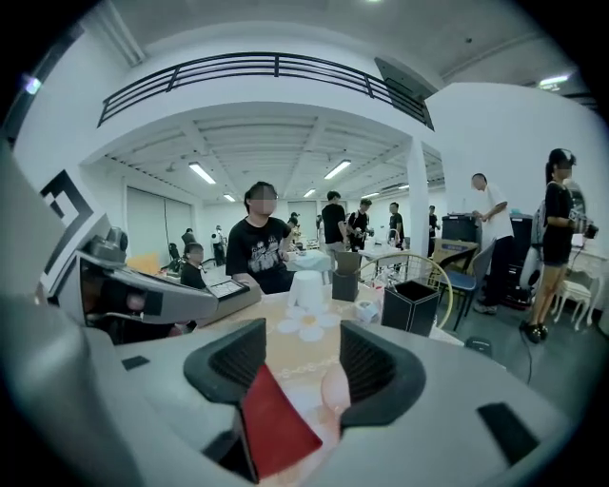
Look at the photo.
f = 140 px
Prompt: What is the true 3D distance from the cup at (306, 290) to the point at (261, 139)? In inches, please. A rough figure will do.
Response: ~106 inches

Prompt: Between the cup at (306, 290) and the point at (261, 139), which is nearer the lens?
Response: the cup at (306, 290)

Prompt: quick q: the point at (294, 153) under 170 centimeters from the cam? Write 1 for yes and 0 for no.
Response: 0

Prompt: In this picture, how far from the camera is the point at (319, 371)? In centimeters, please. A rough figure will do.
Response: ~21 centimeters

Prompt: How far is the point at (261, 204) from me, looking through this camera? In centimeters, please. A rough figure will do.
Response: ~86 centimeters

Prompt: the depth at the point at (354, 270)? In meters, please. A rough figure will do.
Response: ~0.48 meters

